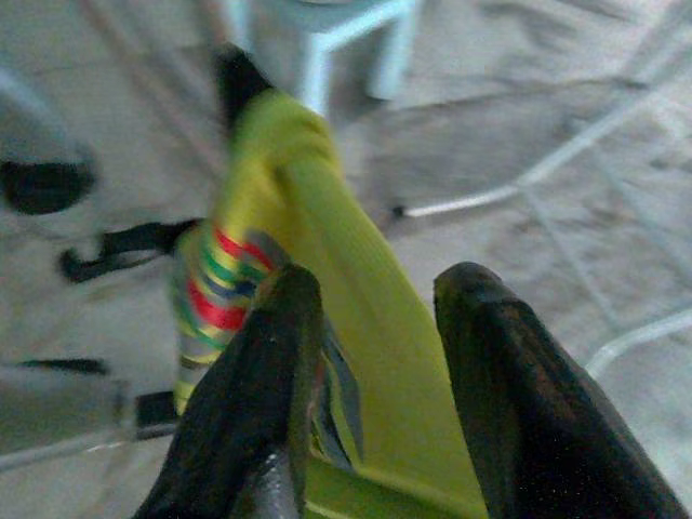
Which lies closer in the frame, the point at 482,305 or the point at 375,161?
the point at 482,305

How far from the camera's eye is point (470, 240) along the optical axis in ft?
2.934

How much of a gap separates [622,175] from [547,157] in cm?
19.4

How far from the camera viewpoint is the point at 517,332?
0.066 m

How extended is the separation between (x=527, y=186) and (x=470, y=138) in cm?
16.3

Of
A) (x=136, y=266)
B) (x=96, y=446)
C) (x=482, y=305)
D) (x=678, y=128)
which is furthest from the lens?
(x=678, y=128)

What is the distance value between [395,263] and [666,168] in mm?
1214

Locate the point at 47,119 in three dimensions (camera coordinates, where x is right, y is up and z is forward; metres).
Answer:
(-0.277, 0.125, 0.402)

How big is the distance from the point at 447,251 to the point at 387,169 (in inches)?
8.35

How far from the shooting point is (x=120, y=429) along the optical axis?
432mm

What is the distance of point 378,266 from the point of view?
0.141 m

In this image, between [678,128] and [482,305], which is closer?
[482,305]

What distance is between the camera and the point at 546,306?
87.1 centimetres

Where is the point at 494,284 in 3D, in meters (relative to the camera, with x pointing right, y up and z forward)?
(0.028, -0.006, 0.082)

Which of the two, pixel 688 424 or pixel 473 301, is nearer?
pixel 473 301

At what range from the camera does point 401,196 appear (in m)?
0.902

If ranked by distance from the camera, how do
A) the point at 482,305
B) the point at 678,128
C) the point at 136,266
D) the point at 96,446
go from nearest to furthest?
the point at 482,305, the point at 96,446, the point at 136,266, the point at 678,128

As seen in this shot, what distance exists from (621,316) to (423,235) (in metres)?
0.441

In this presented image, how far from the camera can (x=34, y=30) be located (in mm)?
896

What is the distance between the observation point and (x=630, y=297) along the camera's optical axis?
0.908 metres

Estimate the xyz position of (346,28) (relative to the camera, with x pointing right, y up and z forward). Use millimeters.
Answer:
(0, 368, 708)

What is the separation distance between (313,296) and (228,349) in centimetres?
2.4

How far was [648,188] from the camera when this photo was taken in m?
1.023
